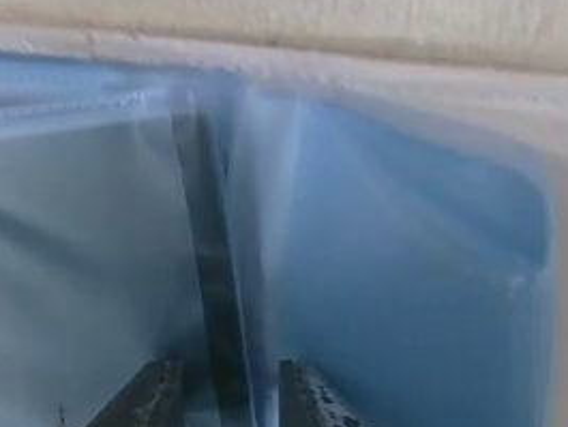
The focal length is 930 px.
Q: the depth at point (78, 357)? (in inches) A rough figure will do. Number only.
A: 6
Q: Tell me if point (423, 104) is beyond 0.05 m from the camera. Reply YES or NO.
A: YES
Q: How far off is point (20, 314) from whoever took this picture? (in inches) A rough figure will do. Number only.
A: 6
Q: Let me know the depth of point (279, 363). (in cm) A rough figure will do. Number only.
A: 14
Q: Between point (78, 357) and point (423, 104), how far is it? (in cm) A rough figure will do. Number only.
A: 6
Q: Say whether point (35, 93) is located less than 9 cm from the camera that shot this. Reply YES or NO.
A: NO
